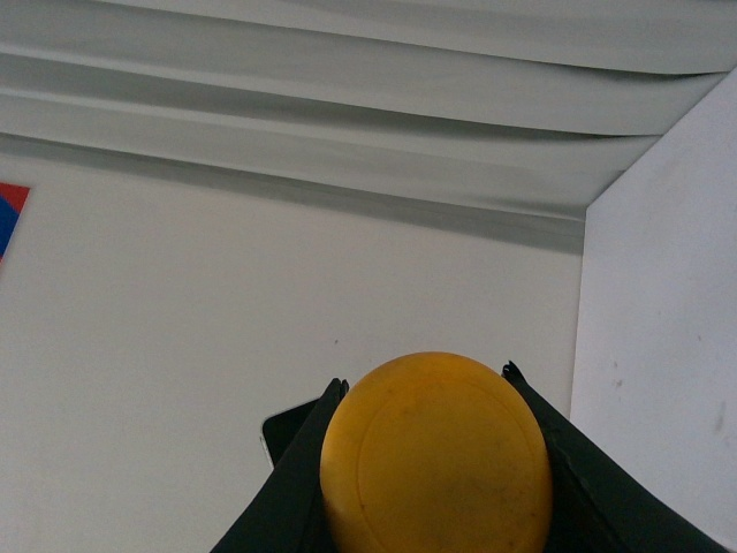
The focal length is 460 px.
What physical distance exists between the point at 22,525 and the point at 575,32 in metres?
1.110

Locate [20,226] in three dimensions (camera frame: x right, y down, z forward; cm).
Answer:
(-70.9, -11.3, 92.3)

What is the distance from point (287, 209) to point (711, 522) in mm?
765

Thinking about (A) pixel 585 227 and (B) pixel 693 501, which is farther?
(A) pixel 585 227

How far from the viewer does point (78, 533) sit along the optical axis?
0.789 m

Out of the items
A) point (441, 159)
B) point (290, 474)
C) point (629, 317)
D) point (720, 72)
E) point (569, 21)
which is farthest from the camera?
point (441, 159)

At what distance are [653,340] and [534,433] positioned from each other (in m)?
0.606

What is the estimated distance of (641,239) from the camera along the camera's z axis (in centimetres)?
63.6

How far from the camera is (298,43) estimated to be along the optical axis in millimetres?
509

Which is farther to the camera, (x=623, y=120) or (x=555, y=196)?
(x=555, y=196)

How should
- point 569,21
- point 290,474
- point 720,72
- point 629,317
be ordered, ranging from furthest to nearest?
point 629,317, point 720,72, point 569,21, point 290,474

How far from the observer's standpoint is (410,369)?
7.7cm

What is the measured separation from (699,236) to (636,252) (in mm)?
137

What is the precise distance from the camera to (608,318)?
700 millimetres

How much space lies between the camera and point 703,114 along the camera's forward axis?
0.529 meters

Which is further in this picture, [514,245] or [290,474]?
[514,245]

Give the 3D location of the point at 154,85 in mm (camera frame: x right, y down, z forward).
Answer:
(-296, -271, 628)

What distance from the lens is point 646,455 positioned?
0.552m

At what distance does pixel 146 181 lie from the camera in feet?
3.032

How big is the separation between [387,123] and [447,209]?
0.935ft

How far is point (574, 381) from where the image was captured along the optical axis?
0.790m

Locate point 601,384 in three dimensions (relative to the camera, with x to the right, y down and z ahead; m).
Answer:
(0.353, 0.155, 0.691)

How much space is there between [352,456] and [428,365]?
0.77 inches
